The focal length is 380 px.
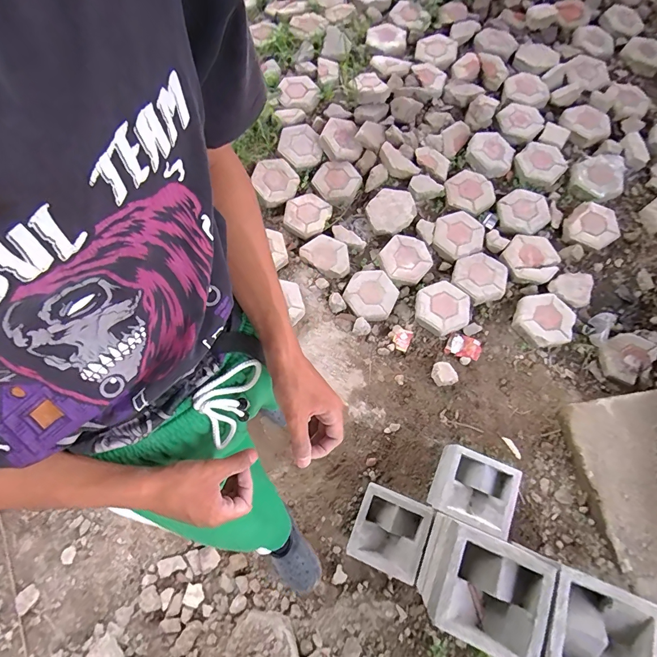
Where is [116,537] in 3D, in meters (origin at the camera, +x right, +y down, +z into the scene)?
(-0.707, 0.698, 1.258)

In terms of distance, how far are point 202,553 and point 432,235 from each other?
4.693 feet

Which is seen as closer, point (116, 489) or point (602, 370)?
point (116, 489)

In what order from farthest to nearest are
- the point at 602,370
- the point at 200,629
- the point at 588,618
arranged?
the point at 602,370
the point at 200,629
the point at 588,618

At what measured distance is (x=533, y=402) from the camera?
1345mm

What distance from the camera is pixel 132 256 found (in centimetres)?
25.2

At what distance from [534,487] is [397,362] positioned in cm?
60.1

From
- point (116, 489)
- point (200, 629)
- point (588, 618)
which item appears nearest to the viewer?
point (116, 489)

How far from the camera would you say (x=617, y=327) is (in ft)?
4.70

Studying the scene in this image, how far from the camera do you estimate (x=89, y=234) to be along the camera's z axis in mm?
207

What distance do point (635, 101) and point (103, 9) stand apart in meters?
2.31

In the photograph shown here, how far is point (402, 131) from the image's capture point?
1.63 metres

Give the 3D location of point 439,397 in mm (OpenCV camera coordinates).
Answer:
(404, 249, 1375)

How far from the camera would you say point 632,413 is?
4.048 ft

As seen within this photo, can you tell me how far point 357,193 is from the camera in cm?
160.6

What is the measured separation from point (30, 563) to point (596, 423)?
1.91 m

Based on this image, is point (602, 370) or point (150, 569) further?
point (602, 370)

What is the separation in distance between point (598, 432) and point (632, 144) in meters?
1.26

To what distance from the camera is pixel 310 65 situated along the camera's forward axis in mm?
1703

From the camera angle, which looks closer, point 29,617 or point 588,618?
point 588,618

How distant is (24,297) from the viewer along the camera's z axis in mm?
207

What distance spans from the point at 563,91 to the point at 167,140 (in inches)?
84.50

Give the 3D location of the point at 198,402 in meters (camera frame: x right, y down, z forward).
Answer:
(-0.141, 0.080, 0.406)
